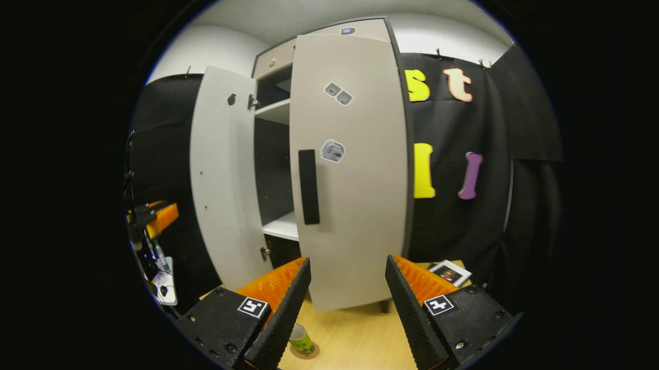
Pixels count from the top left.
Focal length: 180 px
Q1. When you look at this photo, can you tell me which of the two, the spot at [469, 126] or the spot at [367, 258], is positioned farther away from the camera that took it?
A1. the spot at [469, 126]

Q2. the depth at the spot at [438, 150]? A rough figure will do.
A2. 751 millimeters

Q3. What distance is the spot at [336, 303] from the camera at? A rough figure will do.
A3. 391 millimeters

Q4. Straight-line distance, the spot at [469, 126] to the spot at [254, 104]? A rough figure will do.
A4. 1009 millimeters

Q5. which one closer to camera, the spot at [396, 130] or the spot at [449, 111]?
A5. the spot at [396, 130]

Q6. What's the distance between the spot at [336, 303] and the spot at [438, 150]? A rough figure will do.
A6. 880 millimeters

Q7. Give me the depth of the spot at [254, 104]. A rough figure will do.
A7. 504 millimeters

